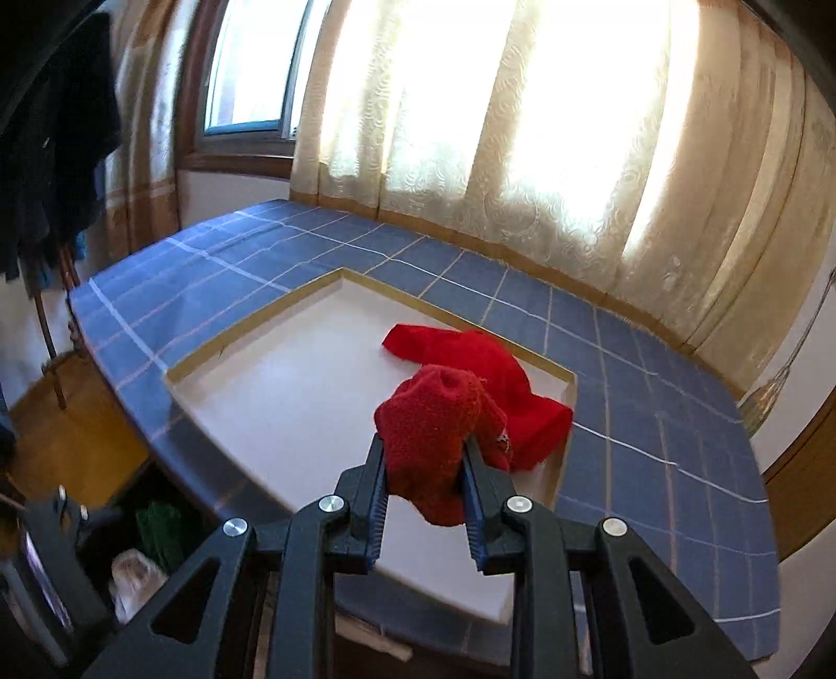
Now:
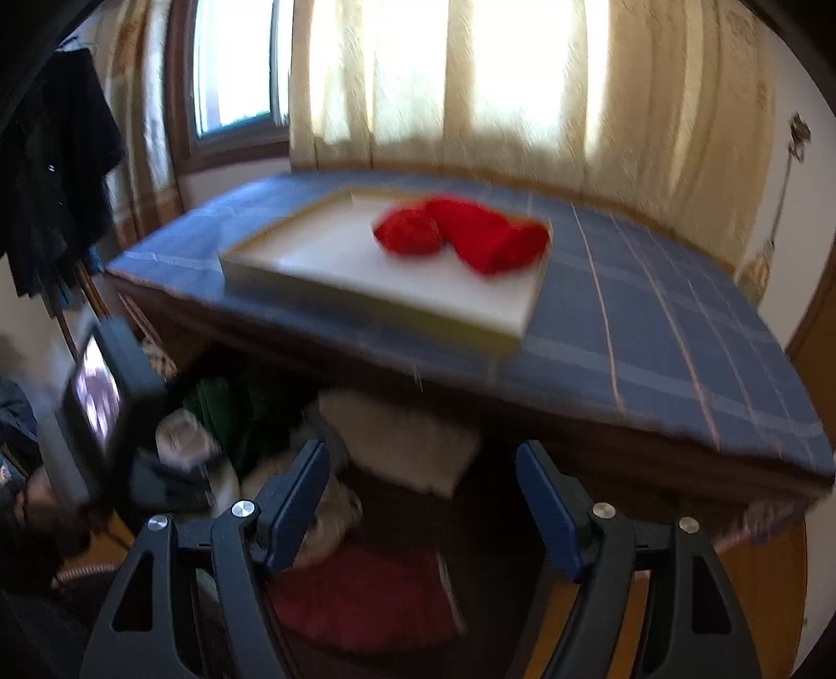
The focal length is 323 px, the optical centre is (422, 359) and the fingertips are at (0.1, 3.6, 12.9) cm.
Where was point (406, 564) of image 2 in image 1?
out of view
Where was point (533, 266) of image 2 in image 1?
[555, 451]
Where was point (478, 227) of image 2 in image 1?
[503, 390]
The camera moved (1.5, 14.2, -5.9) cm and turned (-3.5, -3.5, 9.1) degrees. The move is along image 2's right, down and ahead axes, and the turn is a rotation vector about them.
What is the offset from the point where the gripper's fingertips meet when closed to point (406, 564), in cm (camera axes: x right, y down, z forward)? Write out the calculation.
Same point in image 1: out of view, so can't triangulate
Depth ~ 22.9 cm
Right of the camera ~ -1.4 cm
Down from the camera ~ 17.1 cm
Offset = (right, down, depth) - fingertips = (-1.4, 17.1, 22.9) - (0.1, 3.6, 12.9) = (-1.5, 13.5, 10.0) cm
Would closing now pinch that exact spot? no
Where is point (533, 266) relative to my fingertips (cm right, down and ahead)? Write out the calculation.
Same point in image 1: (555, 451)
Lens distortion: too large to triangulate
Depth ~ 30.7 cm
Right of the camera ~ 11.3 cm
Down from the camera ~ -9.5 cm
Offset = (right, down, depth) - fingertips = (11.3, -9.5, 30.7) - (0.1, 3.6, 12.9) = (11.2, -13.1, 17.8) cm
Would closing now pinch that exact spot? no
